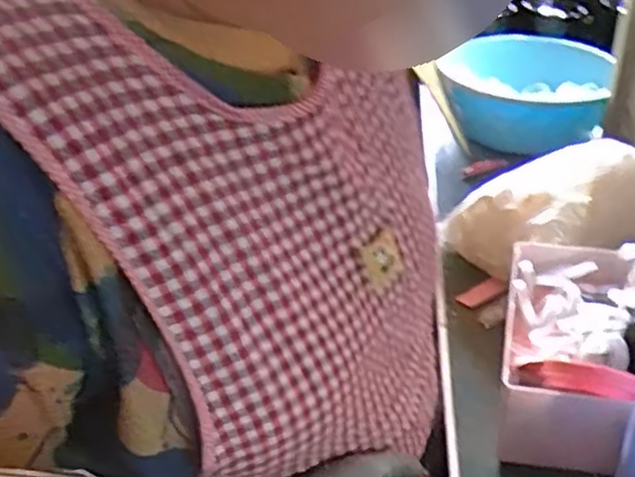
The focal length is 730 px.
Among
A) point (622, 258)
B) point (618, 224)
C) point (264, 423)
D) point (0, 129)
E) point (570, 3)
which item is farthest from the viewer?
point (570, 3)

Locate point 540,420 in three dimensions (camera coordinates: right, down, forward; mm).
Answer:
(232, 190, 723)

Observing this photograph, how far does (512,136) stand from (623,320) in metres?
0.68

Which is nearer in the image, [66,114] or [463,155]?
[66,114]

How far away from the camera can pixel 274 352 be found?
0.41 metres

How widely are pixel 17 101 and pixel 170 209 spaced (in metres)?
0.08

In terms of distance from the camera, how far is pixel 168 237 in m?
0.37

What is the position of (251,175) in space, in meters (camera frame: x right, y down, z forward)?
(-0.034, -0.033, 0.413)

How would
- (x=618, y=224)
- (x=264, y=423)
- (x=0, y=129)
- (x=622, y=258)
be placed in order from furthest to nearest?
(x=618, y=224) > (x=622, y=258) > (x=264, y=423) > (x=0, y=129)

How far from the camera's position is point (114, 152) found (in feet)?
1.17

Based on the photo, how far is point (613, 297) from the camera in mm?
819

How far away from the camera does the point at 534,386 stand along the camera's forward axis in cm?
72.8

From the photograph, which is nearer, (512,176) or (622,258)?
(622,258)

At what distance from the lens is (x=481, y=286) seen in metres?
1.04

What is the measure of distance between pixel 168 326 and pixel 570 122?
1.18 meters

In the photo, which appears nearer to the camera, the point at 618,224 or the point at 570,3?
the point at 618,224

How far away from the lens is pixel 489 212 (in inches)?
41.61

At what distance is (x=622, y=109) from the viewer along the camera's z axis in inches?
48.56

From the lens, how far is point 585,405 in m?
0.70

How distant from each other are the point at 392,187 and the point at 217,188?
15.8 centimetres

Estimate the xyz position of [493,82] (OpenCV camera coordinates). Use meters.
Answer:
(0.380, -0.335, 1.562)

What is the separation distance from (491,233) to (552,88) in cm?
65.9

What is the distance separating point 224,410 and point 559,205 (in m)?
0.71
